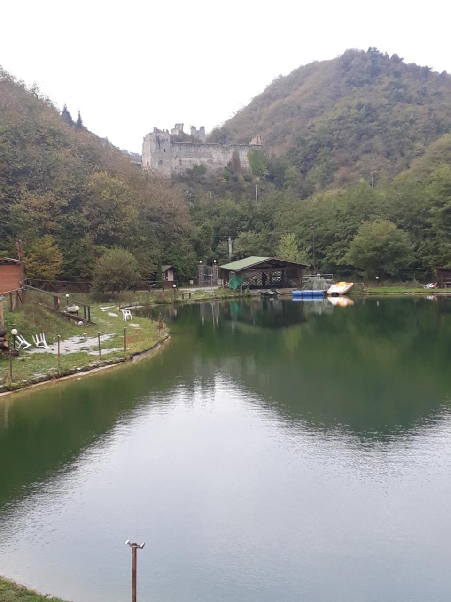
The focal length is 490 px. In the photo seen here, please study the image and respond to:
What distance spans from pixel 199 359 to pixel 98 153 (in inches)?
1428

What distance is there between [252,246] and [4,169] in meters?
26.9

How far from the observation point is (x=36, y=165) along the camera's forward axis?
38.4m

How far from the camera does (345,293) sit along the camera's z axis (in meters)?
43.5

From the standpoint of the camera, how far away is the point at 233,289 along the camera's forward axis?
4450 cm

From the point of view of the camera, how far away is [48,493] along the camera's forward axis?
714cm

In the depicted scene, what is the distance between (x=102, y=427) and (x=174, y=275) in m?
39.0

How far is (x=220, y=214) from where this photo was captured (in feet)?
197

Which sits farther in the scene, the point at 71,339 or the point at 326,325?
the point at 326,325

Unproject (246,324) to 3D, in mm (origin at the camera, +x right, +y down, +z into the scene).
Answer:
(1090, 1237, 25375)

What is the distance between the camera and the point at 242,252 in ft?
179

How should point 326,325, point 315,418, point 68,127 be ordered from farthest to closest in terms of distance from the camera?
point 68,127, point 326,325, point 315,418

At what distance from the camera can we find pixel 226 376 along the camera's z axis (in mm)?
14320

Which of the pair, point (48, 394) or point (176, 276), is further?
point (176, 276)

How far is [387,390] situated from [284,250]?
39.3 meters

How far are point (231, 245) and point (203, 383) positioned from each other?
1709 inches

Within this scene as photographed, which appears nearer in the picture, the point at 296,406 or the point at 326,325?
the point at 296,406

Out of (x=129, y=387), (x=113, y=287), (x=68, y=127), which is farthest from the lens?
(x=68, y=127)

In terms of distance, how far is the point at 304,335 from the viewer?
68.9 ft

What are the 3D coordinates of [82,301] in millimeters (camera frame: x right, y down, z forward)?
(-9406, 15, 32000)

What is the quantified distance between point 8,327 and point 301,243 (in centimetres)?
4057

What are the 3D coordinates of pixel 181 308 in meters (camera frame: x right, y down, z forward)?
(-3.18, 0.52, 34.88)

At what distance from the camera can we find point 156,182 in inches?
2128
